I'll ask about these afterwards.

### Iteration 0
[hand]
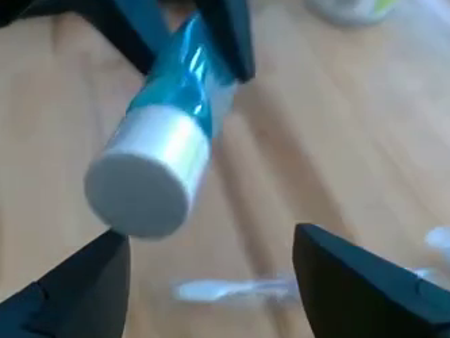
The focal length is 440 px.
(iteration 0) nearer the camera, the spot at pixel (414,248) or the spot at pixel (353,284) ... The spot at pixel (353,284).

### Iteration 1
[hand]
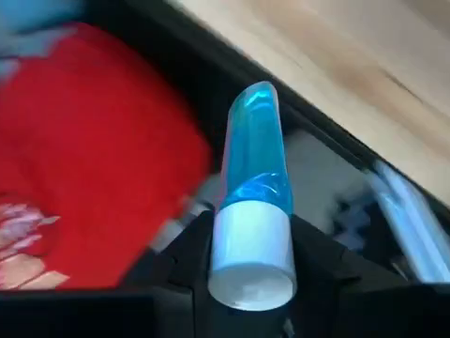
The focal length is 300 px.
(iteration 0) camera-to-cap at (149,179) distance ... 83 millimeters.
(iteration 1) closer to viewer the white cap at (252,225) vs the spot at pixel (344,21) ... The white cap at (252,225).
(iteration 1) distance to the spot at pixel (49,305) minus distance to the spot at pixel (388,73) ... -148 millimeters.
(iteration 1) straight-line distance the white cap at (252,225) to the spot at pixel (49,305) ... 52 millimeters.
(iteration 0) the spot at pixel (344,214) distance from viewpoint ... 368 millimeters.
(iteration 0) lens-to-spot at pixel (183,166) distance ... 85 millimeters.
